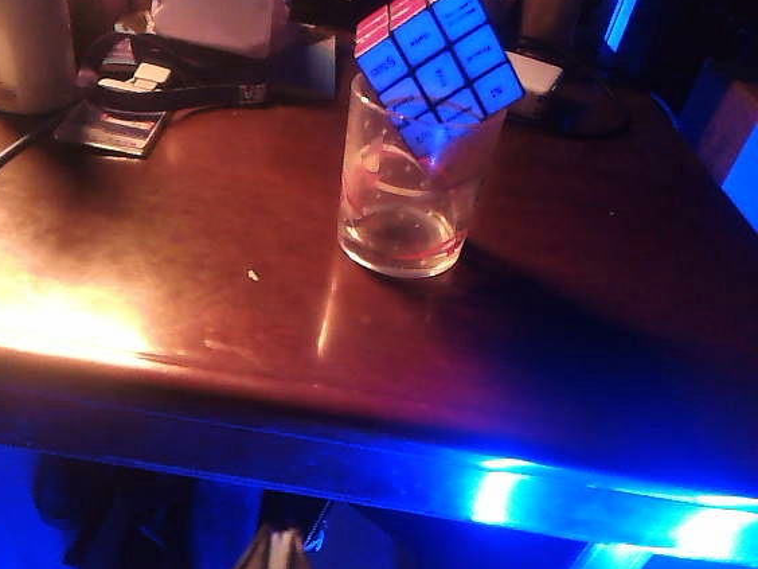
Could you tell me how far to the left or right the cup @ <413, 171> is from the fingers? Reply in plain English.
For the cup @ <413, 171>: 4.3cm to the right.
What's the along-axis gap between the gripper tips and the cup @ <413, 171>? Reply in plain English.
That'd be 22.7cm.
